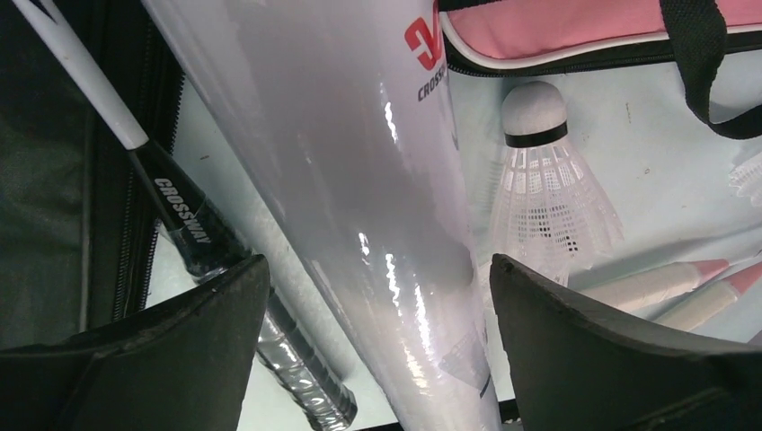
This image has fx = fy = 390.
Suppose the camera faces due south. Is the long white tube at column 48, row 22 on the west or east side of the white shuttlecock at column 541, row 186?
east

If the robot clears objects from left to right in the image, which does it pick first, the long white tube or the white shuttlecock?
the long white tube

Would the long white tube need a longer hook than the white shuttlecock to pull it in to the camera?
no

Is `depth(the white shuttlecock) - depth(the long white tube)` negative or positive?
positive

